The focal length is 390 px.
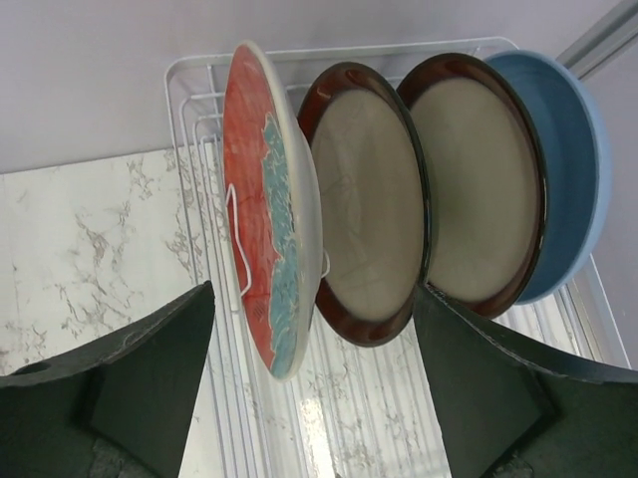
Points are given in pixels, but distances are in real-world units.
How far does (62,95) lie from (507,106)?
30.7cm

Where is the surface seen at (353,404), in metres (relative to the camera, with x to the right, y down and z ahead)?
(0.034, 0.156, 0.366)

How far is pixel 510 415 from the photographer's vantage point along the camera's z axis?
0.075m

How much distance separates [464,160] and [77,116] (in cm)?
30.3

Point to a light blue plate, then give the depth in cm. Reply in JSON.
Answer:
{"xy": [567, 168], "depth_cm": 24.1}

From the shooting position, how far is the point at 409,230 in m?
0.227

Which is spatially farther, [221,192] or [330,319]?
[221,192]

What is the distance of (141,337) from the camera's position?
0.094 meters

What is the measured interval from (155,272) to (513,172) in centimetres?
30.8

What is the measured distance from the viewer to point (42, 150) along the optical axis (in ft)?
1.127

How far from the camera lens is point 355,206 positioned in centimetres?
29.2

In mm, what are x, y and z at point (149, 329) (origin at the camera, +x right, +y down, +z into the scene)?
(-43, 23, 100)

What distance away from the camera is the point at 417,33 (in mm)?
320

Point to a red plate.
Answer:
(267, 209)

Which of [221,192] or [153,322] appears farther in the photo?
[221,192]

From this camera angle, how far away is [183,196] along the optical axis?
0.381 meters

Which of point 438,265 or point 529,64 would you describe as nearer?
point 529,64

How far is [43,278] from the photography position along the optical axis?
1.132 ft

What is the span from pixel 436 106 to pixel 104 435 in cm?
30.3
